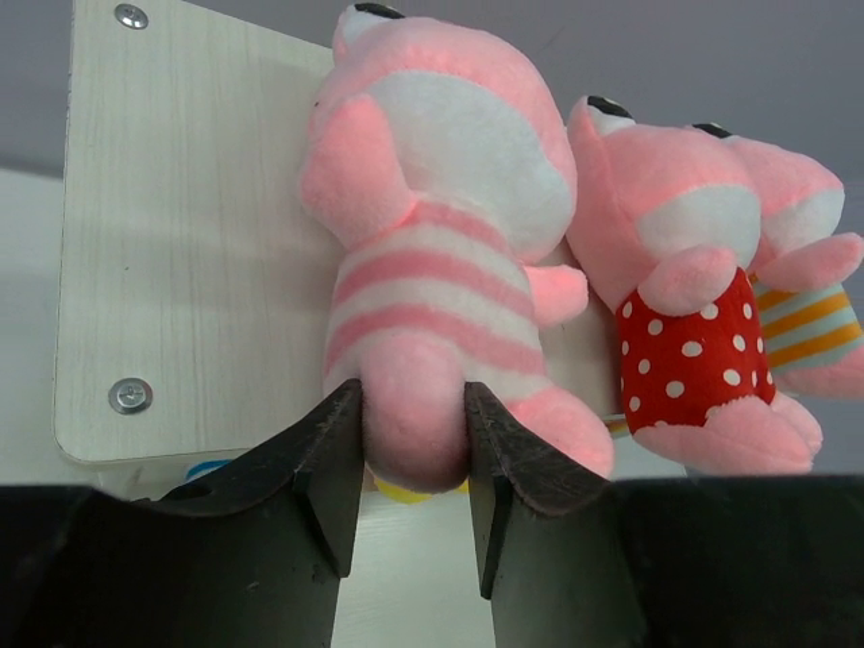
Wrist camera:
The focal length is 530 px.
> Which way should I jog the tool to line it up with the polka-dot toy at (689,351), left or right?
Horizontally, the polka-dot toy at (689,351) is offset from the gripper to the right.
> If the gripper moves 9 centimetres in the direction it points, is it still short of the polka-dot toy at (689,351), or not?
no
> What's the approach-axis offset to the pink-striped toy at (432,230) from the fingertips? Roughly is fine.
For the fingertips to be even with the pink-striped toy at (432,230), the arm must advance 2 inches.
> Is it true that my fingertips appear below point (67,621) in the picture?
No.
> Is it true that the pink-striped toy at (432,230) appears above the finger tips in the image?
Yes.
